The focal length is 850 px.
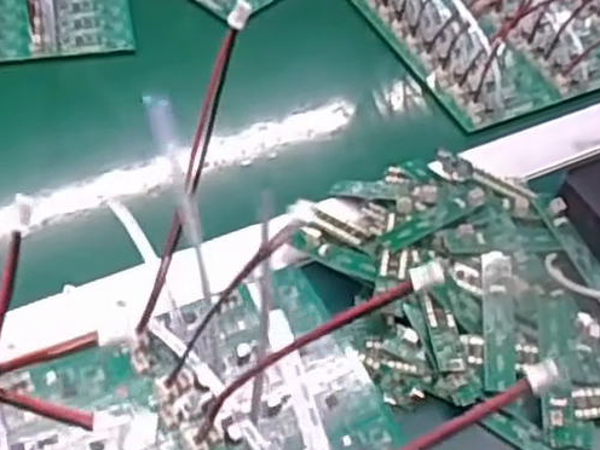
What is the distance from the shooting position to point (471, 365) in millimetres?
477

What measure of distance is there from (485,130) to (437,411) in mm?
235

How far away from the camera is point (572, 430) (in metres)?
0.466

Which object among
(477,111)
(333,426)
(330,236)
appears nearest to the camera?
(333,426)

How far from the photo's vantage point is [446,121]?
626mm

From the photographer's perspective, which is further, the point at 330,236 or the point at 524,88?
the point at 524,88

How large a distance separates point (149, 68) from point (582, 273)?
1.157ft

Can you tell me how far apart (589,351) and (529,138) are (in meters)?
0.324

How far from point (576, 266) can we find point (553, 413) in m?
0.101

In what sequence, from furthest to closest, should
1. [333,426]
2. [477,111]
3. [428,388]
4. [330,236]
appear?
[477,111], [330,236], [428,388], [333,426]

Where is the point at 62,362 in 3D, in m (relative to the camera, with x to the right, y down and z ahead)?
(-0.084, 0.048, 0.297)

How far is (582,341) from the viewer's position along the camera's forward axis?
49.1 centimetres

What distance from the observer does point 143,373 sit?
299 millimetres

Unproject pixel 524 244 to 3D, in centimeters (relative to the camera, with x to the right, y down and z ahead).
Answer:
(13.8, 1.2, 52.2)

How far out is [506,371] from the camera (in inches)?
18.69

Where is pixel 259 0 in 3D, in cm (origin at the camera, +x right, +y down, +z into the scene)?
(-3.3, -18.5, 69.6)

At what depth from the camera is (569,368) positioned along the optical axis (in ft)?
1.589

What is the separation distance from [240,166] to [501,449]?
25.8 centimetres

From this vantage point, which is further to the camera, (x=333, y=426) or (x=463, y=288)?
(x=463, y=288)

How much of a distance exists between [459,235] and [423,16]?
0.227m

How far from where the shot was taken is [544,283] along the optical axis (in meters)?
0.509

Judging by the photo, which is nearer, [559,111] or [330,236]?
[330,236]

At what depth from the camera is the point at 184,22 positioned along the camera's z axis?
0.677 meters
